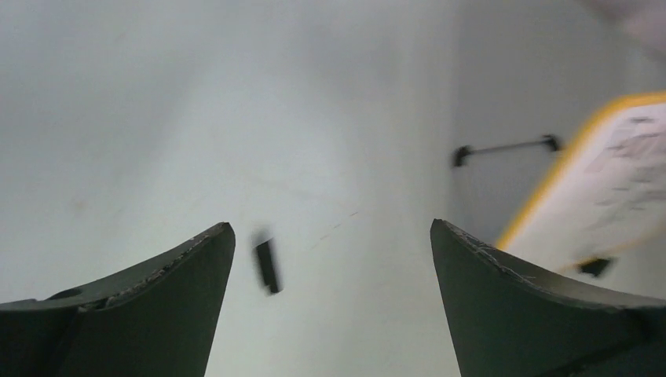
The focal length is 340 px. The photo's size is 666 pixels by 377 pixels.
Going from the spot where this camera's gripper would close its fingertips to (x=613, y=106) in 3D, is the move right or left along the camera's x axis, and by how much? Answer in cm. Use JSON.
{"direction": "right", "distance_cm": 15.2}

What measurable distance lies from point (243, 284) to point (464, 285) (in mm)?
200

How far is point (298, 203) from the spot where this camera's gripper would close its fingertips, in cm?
14.6

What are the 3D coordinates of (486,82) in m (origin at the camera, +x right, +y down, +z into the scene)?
(0.176, -0.123, 0.392)

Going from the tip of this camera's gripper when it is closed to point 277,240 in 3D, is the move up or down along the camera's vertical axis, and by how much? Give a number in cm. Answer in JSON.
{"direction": "down", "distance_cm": 2.4}

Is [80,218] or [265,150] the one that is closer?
[80,218]

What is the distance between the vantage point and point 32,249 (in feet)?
0.728

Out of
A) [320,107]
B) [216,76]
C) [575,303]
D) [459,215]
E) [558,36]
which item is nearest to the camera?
[575,303]

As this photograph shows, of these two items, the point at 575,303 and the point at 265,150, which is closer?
the point at 575,303

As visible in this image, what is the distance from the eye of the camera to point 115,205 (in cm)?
24.2

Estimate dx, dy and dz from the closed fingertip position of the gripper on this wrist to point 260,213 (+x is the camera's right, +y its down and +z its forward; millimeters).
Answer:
(-60, 1, 130)

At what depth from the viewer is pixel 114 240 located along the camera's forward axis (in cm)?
23.9

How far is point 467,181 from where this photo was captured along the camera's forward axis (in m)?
0.361

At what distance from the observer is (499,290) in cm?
8.6

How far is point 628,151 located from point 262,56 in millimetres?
281

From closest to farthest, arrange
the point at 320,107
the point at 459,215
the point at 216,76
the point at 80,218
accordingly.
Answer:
the point at 80,218 → the point at 216,76 → the point at 320,107 → the point at 459,215

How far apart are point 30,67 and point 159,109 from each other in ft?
0.277

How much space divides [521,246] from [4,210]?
364 millimetres

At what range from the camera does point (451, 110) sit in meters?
0.368

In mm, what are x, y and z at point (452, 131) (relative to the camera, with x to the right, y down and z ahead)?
(127, -62, 364)

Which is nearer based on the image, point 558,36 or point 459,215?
point 459,215

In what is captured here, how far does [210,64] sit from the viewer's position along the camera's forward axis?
0.280 m

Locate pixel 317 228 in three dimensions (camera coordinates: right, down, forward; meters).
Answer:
(-0.015, 0.034, 0.295)

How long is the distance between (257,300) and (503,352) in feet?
0.715

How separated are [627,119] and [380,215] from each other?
7.48 inches

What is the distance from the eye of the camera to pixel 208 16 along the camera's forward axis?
28.5 cm

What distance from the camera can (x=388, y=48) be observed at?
34.8cm
